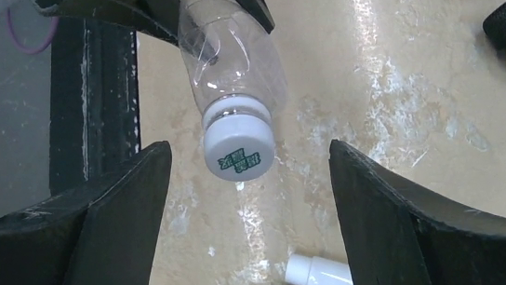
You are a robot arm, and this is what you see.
[request] If I jog the gripper right, will it be heading toward the white tube at x=326, y=278?
A: Yes
B: No
[reply] A: Yes
[request] The white tube at x=326, y=278 doesn't move, so does the bottle at x=237, y=76 have to travel farther from the camera or closer to the camera to get to it?
A: farther
B: closer
[reply] A: farther
[request] For reaching the bottle at x=237, y=76, does the white tube at x=326, y=278 go up or down in the picture?
A: down
B: up
[reply] B: up
[request] left or right: which way does the white tube at x=326, y=278 go to reach the bottle at x=237, y=76?
A: left
B: right
[reply] A: left
